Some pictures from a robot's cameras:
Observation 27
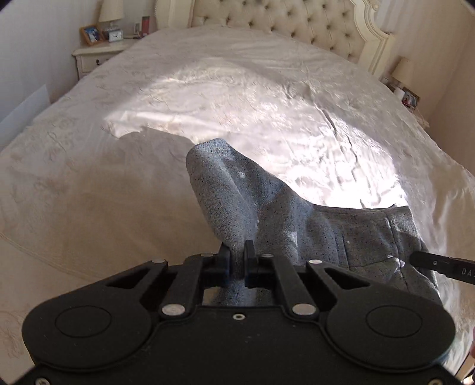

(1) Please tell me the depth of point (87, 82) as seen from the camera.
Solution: Estimated at 23 inches.
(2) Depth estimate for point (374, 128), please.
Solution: Looks like 30 inches.
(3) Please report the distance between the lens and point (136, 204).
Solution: I'd say 12 inches.
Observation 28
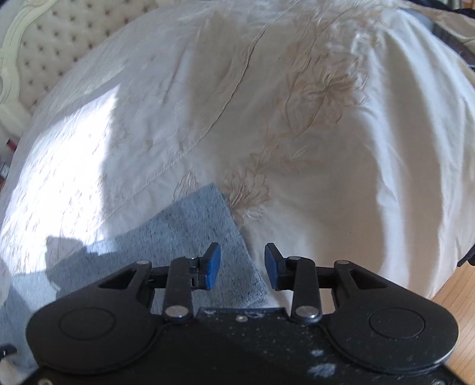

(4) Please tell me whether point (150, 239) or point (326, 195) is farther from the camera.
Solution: The more distant is point (150, 239).
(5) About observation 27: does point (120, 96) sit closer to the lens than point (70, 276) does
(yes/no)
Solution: No.
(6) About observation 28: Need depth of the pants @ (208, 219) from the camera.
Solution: 9 inches.
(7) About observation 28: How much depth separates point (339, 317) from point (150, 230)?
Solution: Point (150, 230) is 9 inches farther back.
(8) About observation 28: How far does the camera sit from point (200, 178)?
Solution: Close to 11 inches.
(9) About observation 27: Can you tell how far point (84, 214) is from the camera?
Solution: 11 inches, roughly.
